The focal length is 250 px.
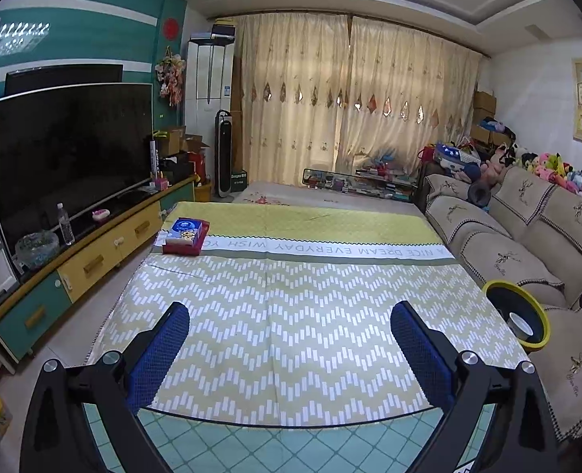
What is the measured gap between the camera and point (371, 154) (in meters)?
2.77

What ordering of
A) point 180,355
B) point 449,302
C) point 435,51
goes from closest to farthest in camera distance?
point 180,355, point 449,302, point 435,51

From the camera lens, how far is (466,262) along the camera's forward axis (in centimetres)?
128.0

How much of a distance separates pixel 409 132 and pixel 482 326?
2.85 m

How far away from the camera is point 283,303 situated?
1.043ft

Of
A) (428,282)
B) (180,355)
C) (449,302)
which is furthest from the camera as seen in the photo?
(428,282)

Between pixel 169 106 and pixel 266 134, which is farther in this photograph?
pixel 266 134

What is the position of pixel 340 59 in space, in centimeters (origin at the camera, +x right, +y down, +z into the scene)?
(57.5, -202.3, 227.5)

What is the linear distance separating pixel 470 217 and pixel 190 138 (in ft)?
8.14

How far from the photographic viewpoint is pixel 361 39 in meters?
2.09

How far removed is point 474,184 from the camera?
5.931 ft

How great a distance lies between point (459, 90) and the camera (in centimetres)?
206.3

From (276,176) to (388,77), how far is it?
1.86 meters

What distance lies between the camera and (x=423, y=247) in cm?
47.1

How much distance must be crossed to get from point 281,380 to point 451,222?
1843mm

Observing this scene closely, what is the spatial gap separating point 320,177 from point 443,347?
2.79 metres

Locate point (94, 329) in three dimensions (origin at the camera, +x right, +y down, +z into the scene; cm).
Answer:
(-106.8, 50.7, 96.2)

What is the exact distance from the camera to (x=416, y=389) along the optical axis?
204 mm

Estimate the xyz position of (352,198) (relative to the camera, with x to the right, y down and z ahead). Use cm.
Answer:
(62.5, -38.2, 245.7)

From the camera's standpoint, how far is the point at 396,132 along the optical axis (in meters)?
2.56

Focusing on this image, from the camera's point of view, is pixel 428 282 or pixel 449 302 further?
pixel 428 282

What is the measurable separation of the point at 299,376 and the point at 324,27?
3.19 meters
